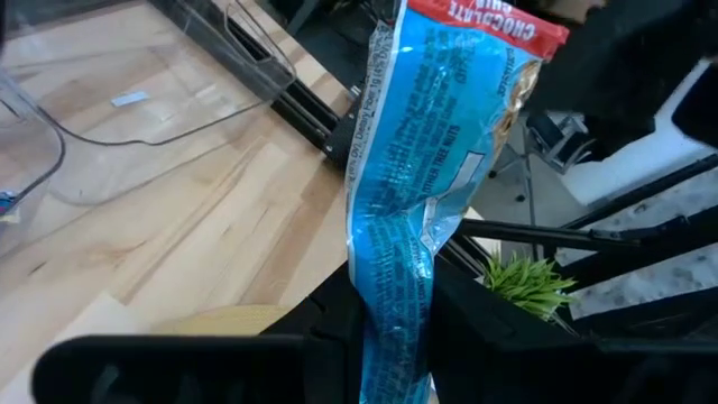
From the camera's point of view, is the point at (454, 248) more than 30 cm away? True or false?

True.

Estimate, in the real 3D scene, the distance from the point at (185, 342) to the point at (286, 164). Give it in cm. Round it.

46 cm.

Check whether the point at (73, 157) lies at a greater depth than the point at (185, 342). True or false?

True.

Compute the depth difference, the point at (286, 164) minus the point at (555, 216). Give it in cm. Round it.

-278 cm.

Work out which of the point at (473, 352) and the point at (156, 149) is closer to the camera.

The point at (473, 352).

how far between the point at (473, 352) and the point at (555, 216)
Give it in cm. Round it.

364 cm.

